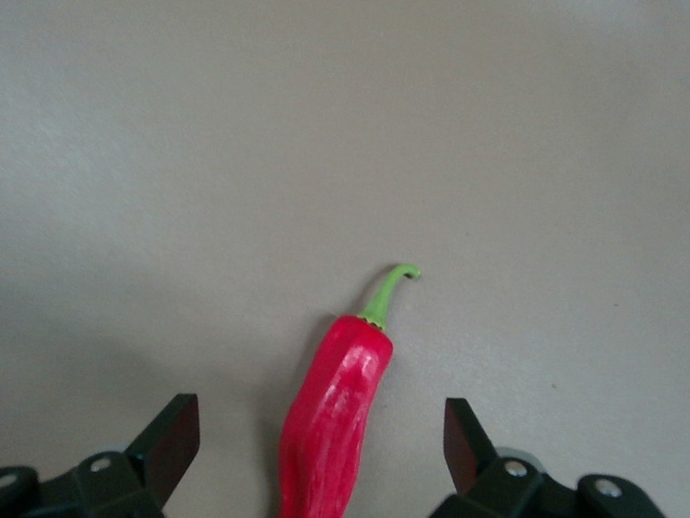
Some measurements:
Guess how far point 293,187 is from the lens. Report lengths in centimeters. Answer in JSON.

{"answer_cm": 24.6}

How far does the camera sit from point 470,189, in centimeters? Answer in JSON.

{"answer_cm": 26.7}

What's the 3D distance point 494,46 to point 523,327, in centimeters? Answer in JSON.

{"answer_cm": 19.2}

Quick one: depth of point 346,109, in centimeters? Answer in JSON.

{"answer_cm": 25.9}

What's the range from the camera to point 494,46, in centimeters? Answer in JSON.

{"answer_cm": 28.7}

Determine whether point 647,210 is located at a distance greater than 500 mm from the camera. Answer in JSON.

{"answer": false}

